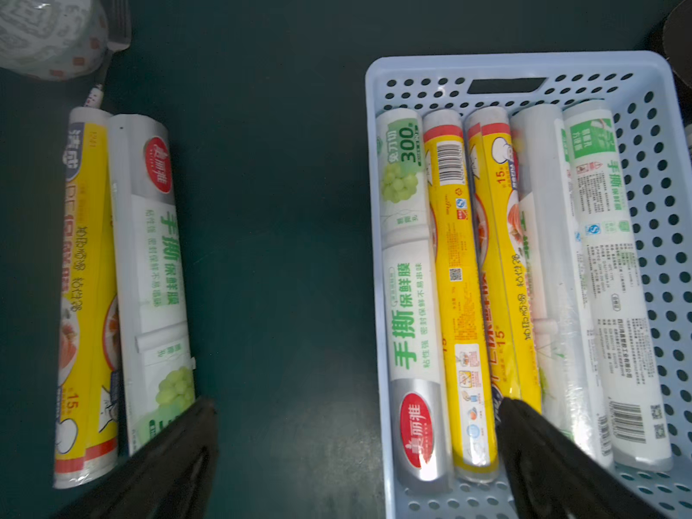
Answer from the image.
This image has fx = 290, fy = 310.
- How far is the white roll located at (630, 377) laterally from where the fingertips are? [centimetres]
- 21.6 centimetres right.
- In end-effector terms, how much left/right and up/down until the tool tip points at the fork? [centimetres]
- 26.2 centimetres left, 14.0 centimetres up.
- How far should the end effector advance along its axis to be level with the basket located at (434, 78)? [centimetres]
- 22.0 centimetres.
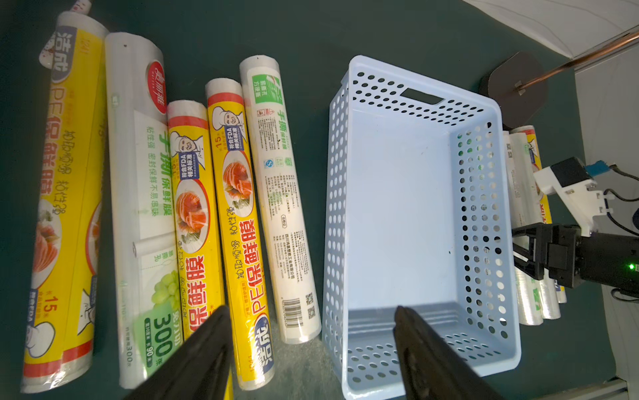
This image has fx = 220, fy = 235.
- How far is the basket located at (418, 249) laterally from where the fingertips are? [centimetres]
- 15.4 centimetres right.
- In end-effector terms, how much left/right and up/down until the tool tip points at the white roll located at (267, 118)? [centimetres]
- 5.4 centimetres left, 4.5 centimetres up.
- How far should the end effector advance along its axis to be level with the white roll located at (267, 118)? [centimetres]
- 19.3 centimetres.
